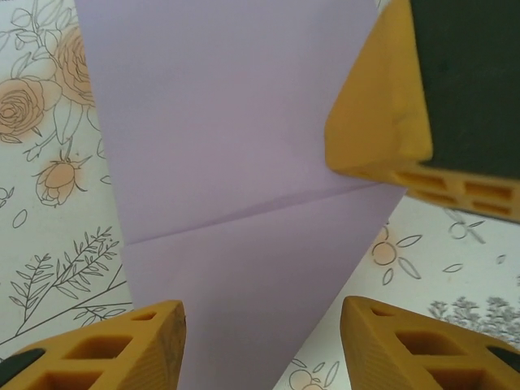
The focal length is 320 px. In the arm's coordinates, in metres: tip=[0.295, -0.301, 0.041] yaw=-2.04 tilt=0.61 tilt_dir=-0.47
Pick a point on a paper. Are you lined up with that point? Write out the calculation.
Paper: pixel (257, 279)
Going straight down, the gripper lands at: (263, 298)
Offset right in the picture ~ -0.002 m
Offset up in the picture ~ 0.007 m
Picture right, in the arm's axes = (cos(yaw), sin(yaw)) = (cos(-2.04), sin(-2.04)) = (-0.452, -0.892)
Picture up, in the arm's axes = (-sin(yaw), cos(yaw)) = (0.892, -0.452)
Move = offset right * picture right + offset up * picture up = -0.002 * (-0.452, -0.892) + 0.007 * (0.892, -0.452) = (0.007, -0.001) m
Target = tip + move = (0.295, -0.301) + (0.007, -0.001) = (0.302, -0.302) m
Length of the move = sqrt(0.007**2 + (-0.001)**2) = 0.007 m
Lined up (within 0.02 m)? 0.007 < 0.02, so yes
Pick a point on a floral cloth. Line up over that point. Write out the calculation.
Floral cloth: pixel (439, 263)
Going straight down, the gripper lands at: (263, 298)
Offset right in the picture ~ 0.071 m
Offset up in the picture ~ 0.011 m
Picture right, in the arm's axes = (cos(yaw), sin(yaw)) = (cos(-2.04), sin(-2.04)) = (-0.452, -0.892)
Picture up, in the arm's axes = (-sin(yaw), cos(yaw)) = (0.892, -0.452)
Move = offset right * picture right + offset up * picture up = 0.071 * (-0.452, -0.892) + 0.011 * (0.892, -0.452) = (-0.022, -0.068) m
Target = tip + move = (0.295, -0.301) + (-0.022, -0.068) = (0.273, -0.369) m
Length of the move = sqrt((-0.022)**2 + (-0.068)**2) = 0.071 m
Lined up already (within 0.02 m)? 0.071 >= 0.02, so no
